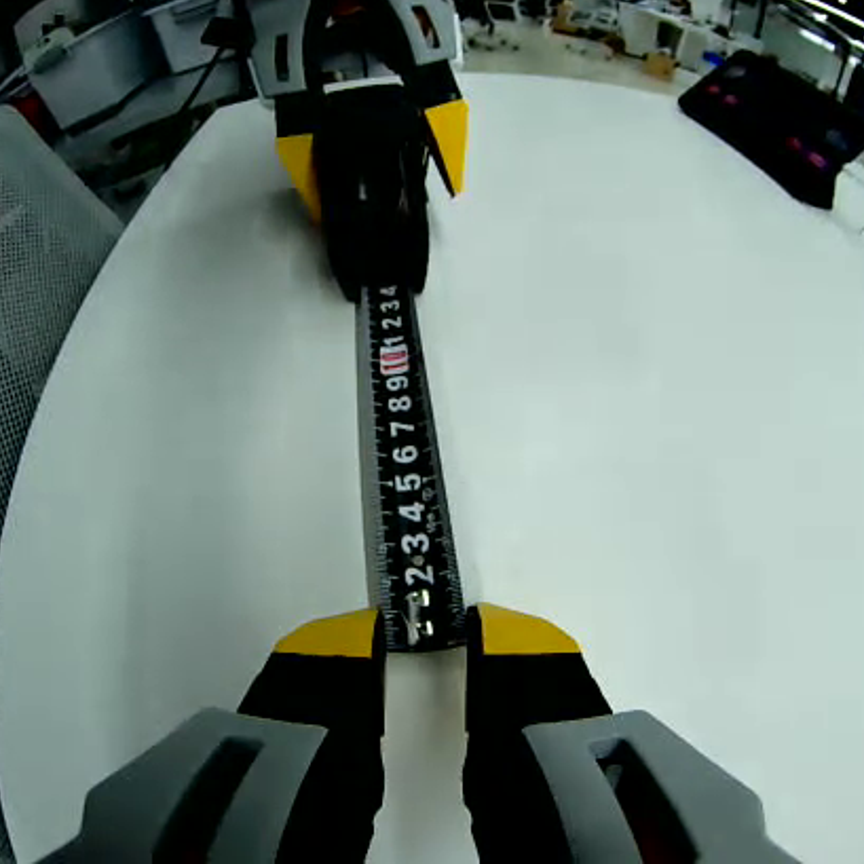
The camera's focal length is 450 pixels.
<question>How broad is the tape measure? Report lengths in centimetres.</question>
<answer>2.6 centimeters</answer>
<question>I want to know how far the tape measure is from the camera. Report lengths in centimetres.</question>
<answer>11.7 centimeters</answer>
